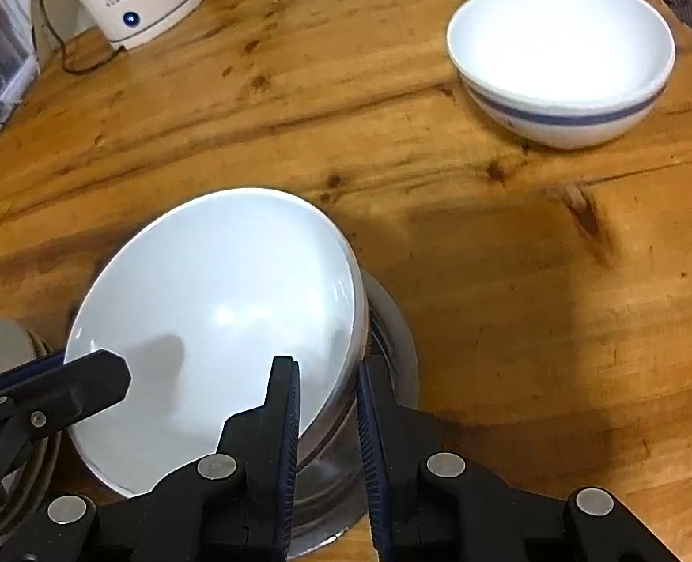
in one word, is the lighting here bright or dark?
bright
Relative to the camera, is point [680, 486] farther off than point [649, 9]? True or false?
False
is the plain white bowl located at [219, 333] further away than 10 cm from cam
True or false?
True
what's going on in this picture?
black gripper fingers are at the rim of a tilted white bowl over a shiny metal dish on a wooden table, with another white bowl off to the upper right.
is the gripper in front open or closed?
mostly closed, with a small gap
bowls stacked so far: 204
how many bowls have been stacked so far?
204 bowls have been stacked so far.
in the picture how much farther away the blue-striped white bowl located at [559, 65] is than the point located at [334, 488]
8.2 cm
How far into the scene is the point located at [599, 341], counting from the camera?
17.9 cm
